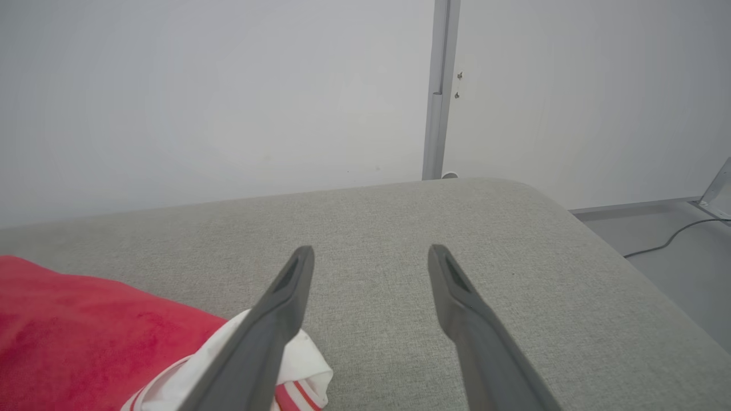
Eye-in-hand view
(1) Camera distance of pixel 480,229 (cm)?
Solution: Close to 34.5 cm.
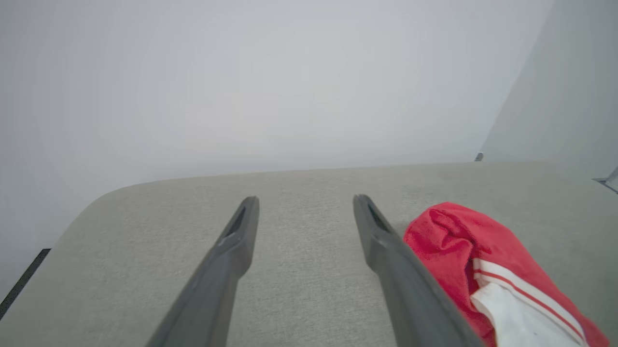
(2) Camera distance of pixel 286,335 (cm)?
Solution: Close to 22.6 cm.
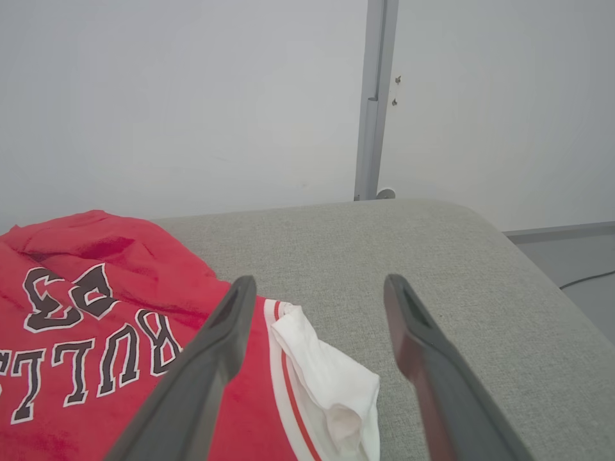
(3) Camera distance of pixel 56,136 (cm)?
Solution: Close to 48.1 cm.
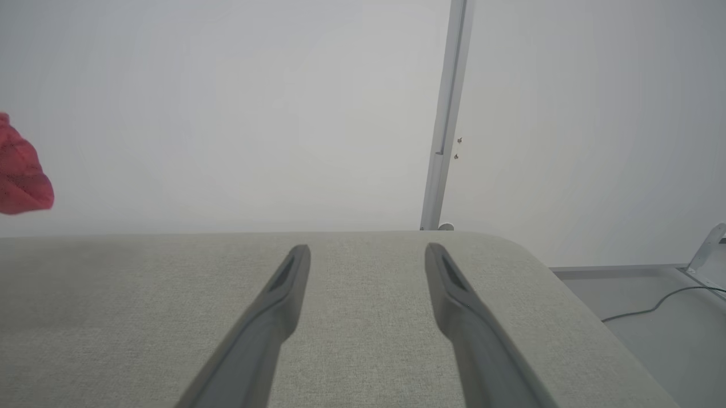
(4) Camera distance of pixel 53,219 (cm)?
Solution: Close to 56.9 cm.
